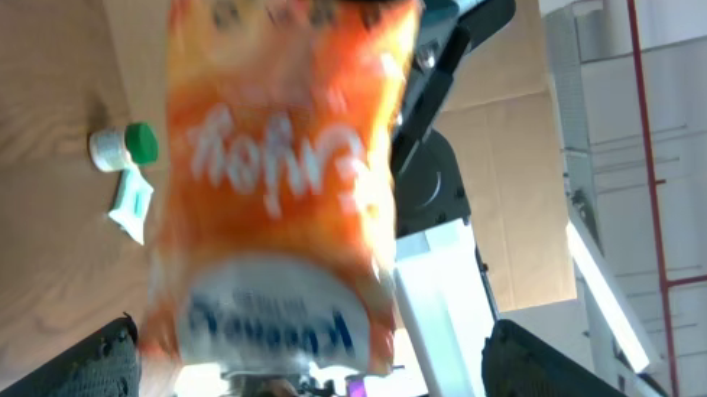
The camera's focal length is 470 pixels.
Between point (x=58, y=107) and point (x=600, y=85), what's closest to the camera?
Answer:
point (x=58, y=107)
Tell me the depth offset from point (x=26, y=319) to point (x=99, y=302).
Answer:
approximately 14.1 cm
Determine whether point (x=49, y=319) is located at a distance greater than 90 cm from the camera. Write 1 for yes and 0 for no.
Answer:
0
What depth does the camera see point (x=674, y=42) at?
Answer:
approximately 182.5 cm
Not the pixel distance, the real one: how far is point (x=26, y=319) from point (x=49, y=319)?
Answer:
approximately 3.7 cm
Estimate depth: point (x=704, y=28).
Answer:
approximately 176.4 cm
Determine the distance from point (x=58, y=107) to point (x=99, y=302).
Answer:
approximately 28.3 cm
